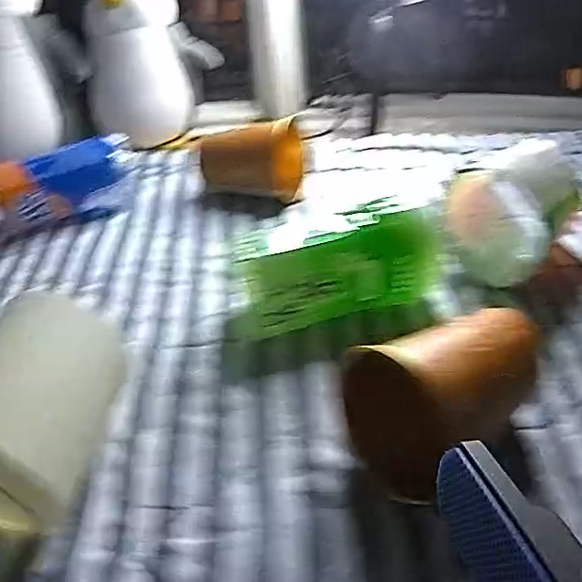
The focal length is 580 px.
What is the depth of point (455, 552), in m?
0.21
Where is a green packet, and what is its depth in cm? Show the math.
Position in the image: (374, 254)
Edges: (323, 214), (347, 314)
Size in pixels = sqrt((347 - 323)**2 + (314 - 214)**2) = 103 px
True size ~ 6.1 cm
Depth = focal length * true size / size in pixels = 580 * 6.1 / 103 = 34.3 cm
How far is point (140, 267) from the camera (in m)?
0.44
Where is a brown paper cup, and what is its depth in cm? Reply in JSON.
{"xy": [452, 382], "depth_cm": 21.1}
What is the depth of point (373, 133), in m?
0.61
